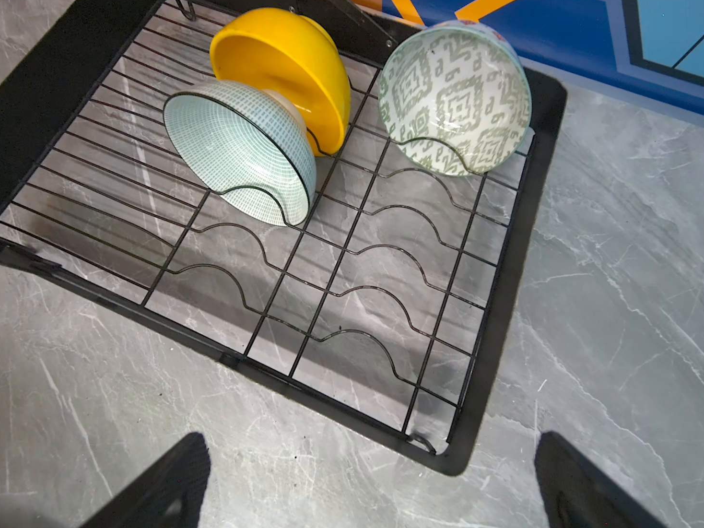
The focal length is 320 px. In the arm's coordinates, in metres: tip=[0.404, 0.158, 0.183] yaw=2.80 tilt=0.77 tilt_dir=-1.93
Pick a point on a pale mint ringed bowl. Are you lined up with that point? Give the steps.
Pale mint ringed bowl: at (240, 140)
Where the gripper would land if lowered straight down: (372, 401)
Gap right in the image ≈ -0.109 m
Gap up in the image ≈ 0.194 m
Image right, in the arm's axes = (cos(yaw), sin(yaw)) = (cos(2.80), sin(2.80)) = (-0.942, 0.335)
Image up, in the arm's axes = (-sin(yaw), cos(yaw)) = (-0.335, -0.942)
Move = gap right × image right + gap up × image up = -0.109 × (-0.942, 0.335) + 0.194 × (-0.335, -0.942) = (0.038, -0.219) m
Target = tip + move = (0.404, 0.158) + (0.038, -0.219) = (0.442, -0.061) m
Distance to move = √(0.038² + (-0.219)²) = 0.222 m
Lined up (within 0.02 m)? 0.222 ≥ 0.02, so no
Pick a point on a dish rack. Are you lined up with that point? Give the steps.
Dish rack: at (357, 308)
Where the gripper would land if lowered straight down: (372, 401)
Gap right in the image ≈ -0.012 m
Gap up in the image ≈ 0.069 m
Image right, in the arm's axes = (cos(yaw), sin(yaw)) = (cos(2.80), sin(2.80)) = (-0.942, 0.335)
Image up, in the arm's axes = (-sin(yaw), cos(yaw)) = (-0.335, -0.942)
Move = gap right × image right + gap up × image up = -0.012 × (-0.942, 0.335) + 0.069 × (-0.335, -0.942) = (-0.012, -0.069) m
Target = tip + move = (0.404, 0.158) + (-0.012, -0.069) = (0.392, 0.089) m
Distance to move = √((-0.012)² + (-0.069)²) = 0.070 m
Lined up (within 0.02 m)? 0.070 ≥ 0.02, so no
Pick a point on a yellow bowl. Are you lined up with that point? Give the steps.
Yellow bowl: at (265, 39)
Where the gripper would land if lowered straight down: (372, 401)
Gap right in the image ≈ -0.066 m
Gap up in the image ≈ 0.210 m
Image right, in the arm's axes = (cos(yaw), sin(yaw)) = (cos(2.80), sin(2.80)) = (-0.942, 0.335)
Image up, in the arm's axes = (-sin(yaw), cos(yaw)) = (-0.335, -0.942)
Move = gap right × image right + gap up × image up = -0.066 × (-0.942, 0.335) + 0.210 × (-0.335, -0.942) = (-0.008, -0.220) m
Target = tip + move = (0.404, 0.158) + (-0.008, -0.220) = (0.396, -0.062) m
Distance to move = √((-0.008)² + (-0.220)²) = 0.220 m
Lined up (within 0.02 m)? 0.220 ≥ 0.02, so no
